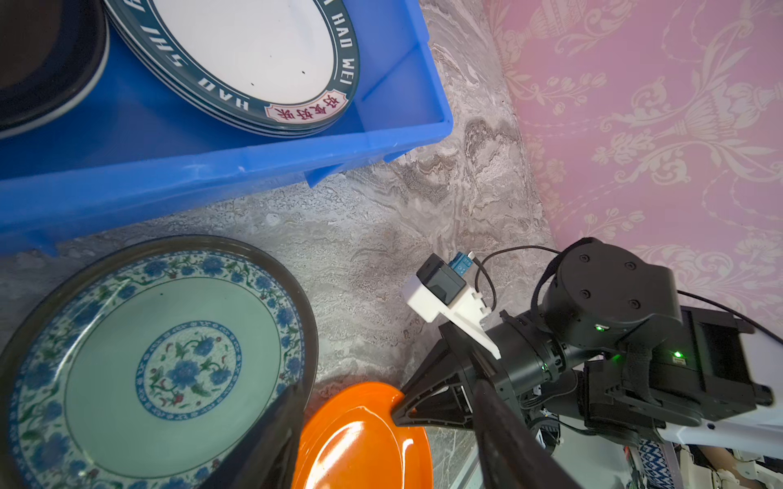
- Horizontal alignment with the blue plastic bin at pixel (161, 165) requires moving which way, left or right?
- Left.
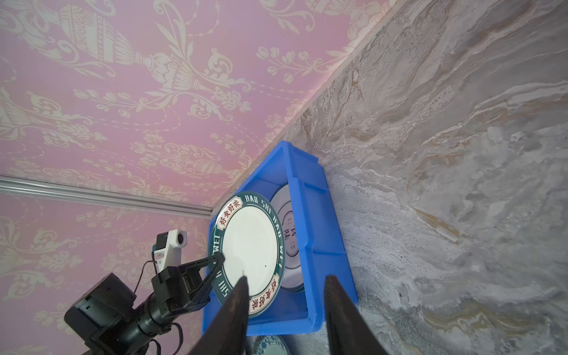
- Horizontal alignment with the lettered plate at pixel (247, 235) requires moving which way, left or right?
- Left.
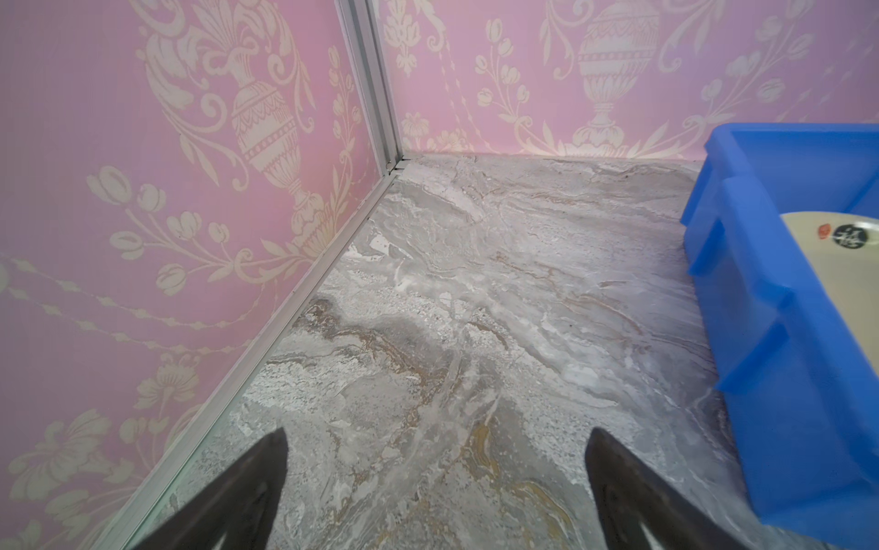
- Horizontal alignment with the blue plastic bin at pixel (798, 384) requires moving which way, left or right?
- Right.
